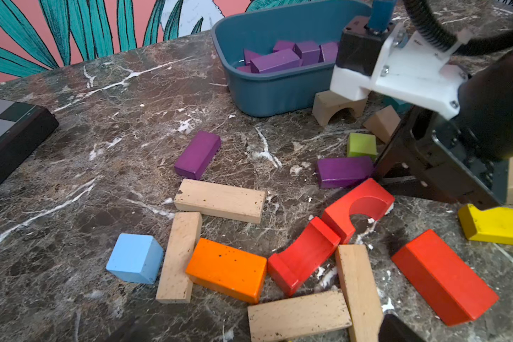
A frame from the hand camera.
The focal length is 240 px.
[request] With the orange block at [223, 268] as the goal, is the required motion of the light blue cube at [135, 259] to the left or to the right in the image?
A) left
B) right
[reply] B
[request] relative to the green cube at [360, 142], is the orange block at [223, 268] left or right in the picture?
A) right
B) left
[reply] B
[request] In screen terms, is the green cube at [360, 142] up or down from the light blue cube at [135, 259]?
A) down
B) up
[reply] B
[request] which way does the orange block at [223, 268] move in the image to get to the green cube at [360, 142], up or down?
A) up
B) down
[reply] A
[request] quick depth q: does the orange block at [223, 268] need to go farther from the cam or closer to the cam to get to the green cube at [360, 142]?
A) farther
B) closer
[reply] A
